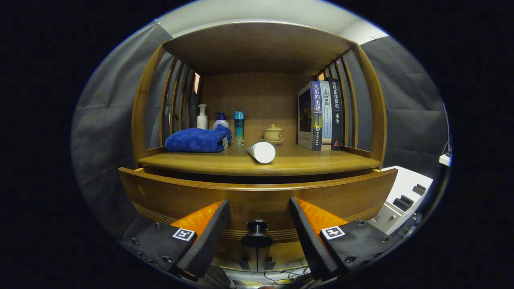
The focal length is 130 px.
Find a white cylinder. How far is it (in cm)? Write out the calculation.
Pixel: (261, 151)
Edge pixels: (254, 144), (272, 160)
Size in the image = √((272 - 254)² + (160 - 144)²) = 24 px
Actual size ≈ 4.6 cm
Depth = focal length · actual size / size in the image = 130 · 4.6 / 24 = 24.9 cm
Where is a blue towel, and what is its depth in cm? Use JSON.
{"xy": [193, 139], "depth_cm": 34.8}
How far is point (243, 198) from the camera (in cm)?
15.1
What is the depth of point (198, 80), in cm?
52.4
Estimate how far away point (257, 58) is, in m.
0.406
